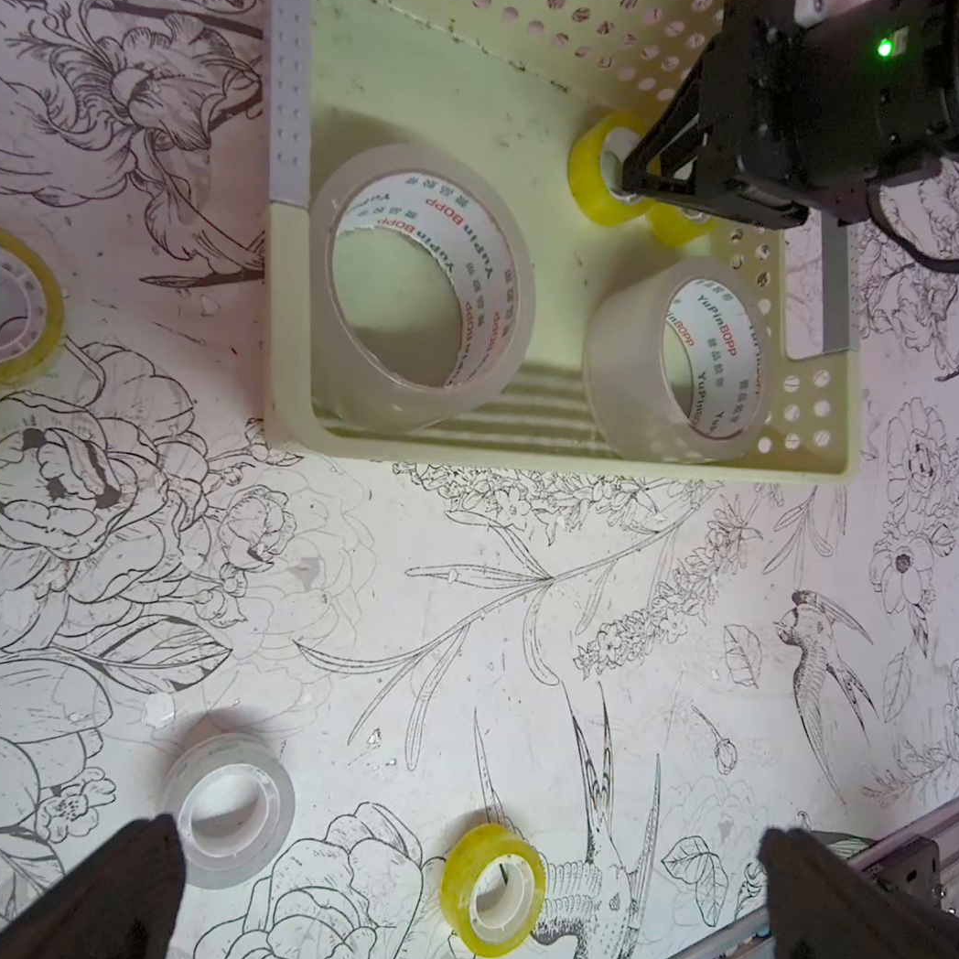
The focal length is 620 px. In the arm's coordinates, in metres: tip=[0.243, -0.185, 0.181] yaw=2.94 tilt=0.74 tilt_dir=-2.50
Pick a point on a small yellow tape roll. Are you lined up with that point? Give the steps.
Small yellow tape roll: pixel (496, 877)
Spot straight below the gripper: (241, 670)
Error right in the picture: about 0.120 m
Error up in the picture: about -0.105 m
Picture right, in the arm's axes = (cos(yaw), sin(yaw)) = (cos(2.94), sin(2.94)) = (-0.980, 0.200)
Picture up, in the arm's axes = (-sin(yaw), cos(yaw)) = (-0.200, -0.980)
Move = error right * picture right + error up * picture up = 0.120 * (-0.980, 0.200) + (-0.105) * (-0.200, -0.980) = (-0.097, 0.127) m
New position = tip + move = (0.243, -0.185) + (-0.097, 0.127) = (0.146, -0.058) m
Distance to move = sqrt((-0.097)^2 + 0.127^2) = 0.160 m
Lined up (within 0.02 m)? 0.160 >= 0.02, so no
